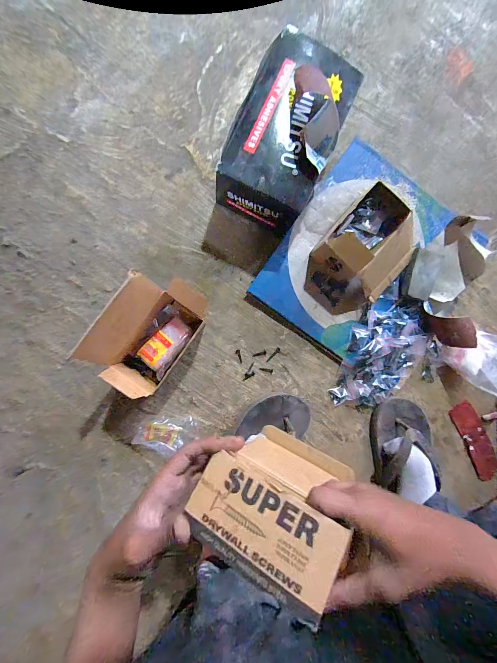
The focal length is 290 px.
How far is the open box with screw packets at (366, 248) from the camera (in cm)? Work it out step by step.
Edges: (407, 205), (319, 304)
Real size ≈ 21.1 cm
Apparent size = √((407 − 319)² + (304 − 205)²) = 132 px
Depth = focal length × real size / apparent size = 290 × 21.1 / 132 = 46.4 cm
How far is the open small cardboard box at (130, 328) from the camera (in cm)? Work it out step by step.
Edges: (182, 280), (107, 383)
Real size ≈ 18.9 cm
Apparent size = √((182 − 107)² + (383 − 280)²) = 127 px
Depth = focal length × real size / apparent size = 290 × 18.9 / 127 = 43.2 cm
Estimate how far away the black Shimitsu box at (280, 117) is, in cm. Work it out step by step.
Edges: (325, 46), (244, 217)
Real size ≈ 29.4 cm
Apparent size = √((325 − 244)² + (217 − 46)²) = 189 px
Depth = focal length × real size / apparent size = 290 × 29.4 / 189 = 45.1 cm
